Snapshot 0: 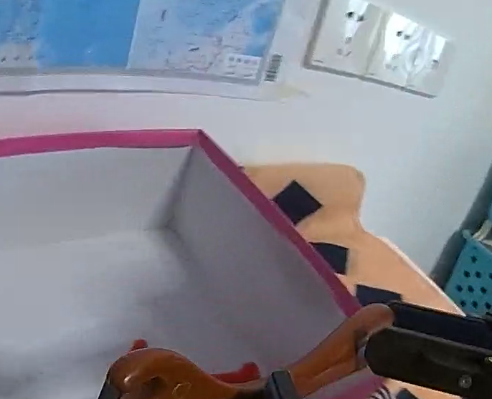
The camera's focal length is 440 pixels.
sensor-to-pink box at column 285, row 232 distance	284 mm
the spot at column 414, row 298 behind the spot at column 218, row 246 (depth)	103 mm
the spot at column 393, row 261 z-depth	498 mm
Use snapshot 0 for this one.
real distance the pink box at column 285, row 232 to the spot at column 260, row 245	27 mm
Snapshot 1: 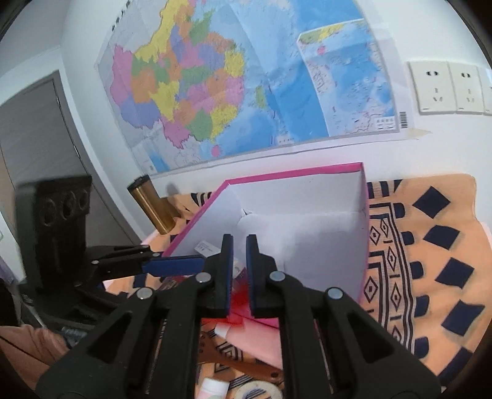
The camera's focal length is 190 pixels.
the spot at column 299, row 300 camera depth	62 mm
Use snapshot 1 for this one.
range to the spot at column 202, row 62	318 mm
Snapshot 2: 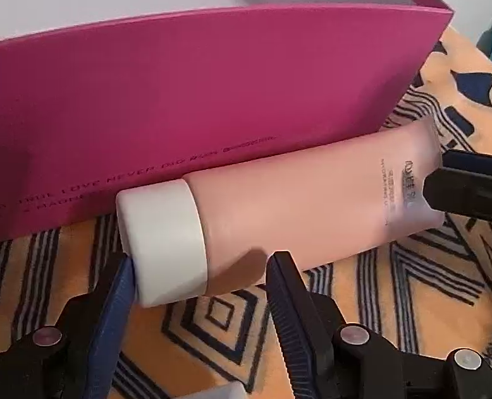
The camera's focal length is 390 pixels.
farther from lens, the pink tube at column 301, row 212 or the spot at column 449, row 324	the spot at column 449, row 324
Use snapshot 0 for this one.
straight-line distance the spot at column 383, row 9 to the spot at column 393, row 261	285 mm
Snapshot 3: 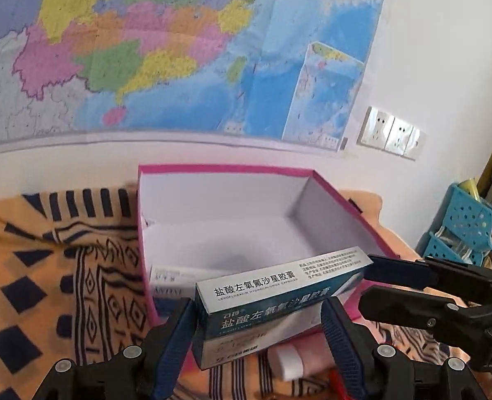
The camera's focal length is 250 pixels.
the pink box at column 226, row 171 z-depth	372 mm
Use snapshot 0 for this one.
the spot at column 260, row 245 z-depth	303 mm
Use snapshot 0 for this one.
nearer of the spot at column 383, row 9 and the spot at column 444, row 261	the spot at column 383, row 9
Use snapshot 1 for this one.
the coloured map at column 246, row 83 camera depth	308 mm
